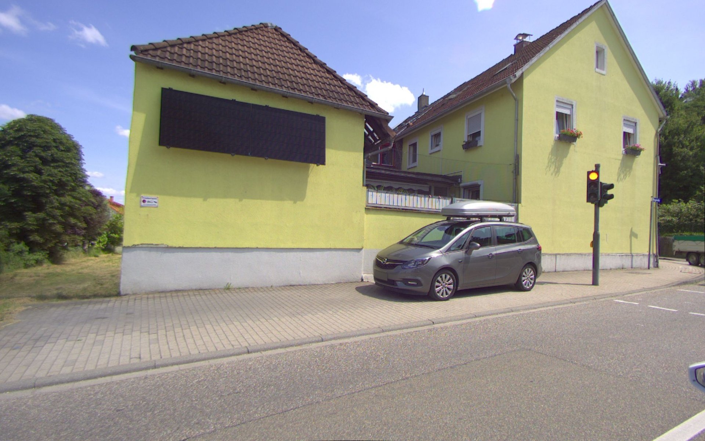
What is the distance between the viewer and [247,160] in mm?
7938

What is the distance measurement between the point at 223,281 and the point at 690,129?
4419 centimetres

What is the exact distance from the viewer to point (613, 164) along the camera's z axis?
14.1 metres

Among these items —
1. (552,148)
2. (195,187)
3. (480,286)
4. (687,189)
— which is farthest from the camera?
(687,189)

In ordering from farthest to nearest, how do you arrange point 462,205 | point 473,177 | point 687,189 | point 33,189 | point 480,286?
point 687,189
point 33,189
point 473,177
point 480,286
point 462,205

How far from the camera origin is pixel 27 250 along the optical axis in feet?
94.8

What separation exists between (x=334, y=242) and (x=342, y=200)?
3.32 ft

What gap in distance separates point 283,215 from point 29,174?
3126 centimetres

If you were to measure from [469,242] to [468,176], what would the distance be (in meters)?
7.05

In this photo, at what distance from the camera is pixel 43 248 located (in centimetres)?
2960

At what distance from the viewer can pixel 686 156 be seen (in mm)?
33101

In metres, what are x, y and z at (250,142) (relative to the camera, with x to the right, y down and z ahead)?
(-2.24, -1.67, 7.76)

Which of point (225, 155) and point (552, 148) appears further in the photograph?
point (552, 148)

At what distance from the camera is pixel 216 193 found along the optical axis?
7.65 meters

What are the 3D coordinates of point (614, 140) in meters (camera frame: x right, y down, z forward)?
(10.17, -3.12, 14.16)

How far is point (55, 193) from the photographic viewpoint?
105 feet

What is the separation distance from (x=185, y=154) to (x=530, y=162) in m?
10.4

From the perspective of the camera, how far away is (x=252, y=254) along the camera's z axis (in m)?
8.01

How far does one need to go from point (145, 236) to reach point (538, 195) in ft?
37.7

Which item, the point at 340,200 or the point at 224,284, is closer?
the point at 224,284

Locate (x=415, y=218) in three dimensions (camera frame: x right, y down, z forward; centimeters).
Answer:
(167, -13, 1001)

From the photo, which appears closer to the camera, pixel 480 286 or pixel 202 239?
pixel 202 239

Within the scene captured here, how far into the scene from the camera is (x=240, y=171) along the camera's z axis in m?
7.84
